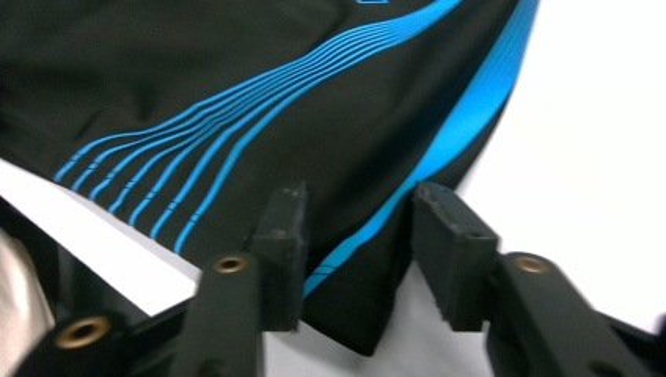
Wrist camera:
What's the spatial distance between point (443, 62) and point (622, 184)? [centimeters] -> 7.8 centimeters or so.
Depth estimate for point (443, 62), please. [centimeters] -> Roughly 13.6 centimeters from the viewpoint.
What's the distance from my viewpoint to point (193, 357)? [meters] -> 0.047 meters, roughly.
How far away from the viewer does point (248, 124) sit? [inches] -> It's roughly 5.5 inches from the lens.
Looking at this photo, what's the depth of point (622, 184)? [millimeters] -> Approximately 120 millimeters.
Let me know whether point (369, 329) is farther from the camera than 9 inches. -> no
